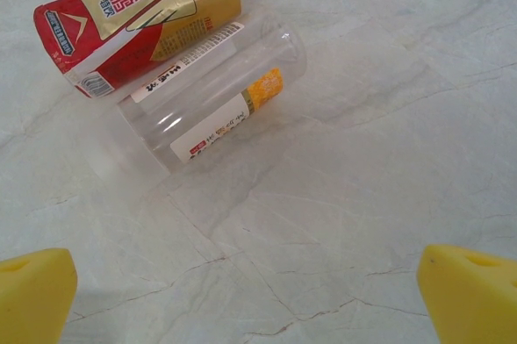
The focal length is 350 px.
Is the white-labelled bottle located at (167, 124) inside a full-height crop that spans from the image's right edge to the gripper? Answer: No.
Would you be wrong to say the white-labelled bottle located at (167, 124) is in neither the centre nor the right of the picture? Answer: No.
